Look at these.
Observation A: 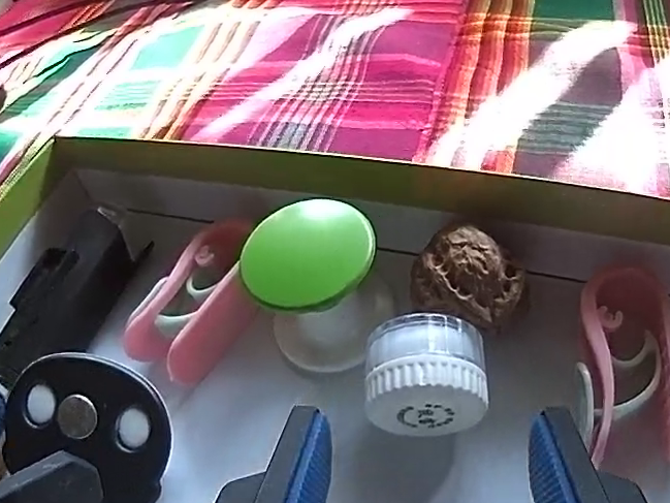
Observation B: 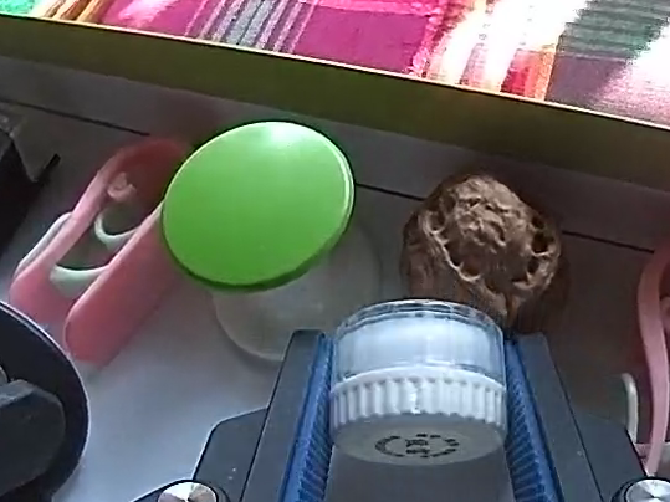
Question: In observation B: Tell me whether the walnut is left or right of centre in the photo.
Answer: right

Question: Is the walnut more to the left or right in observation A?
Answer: right

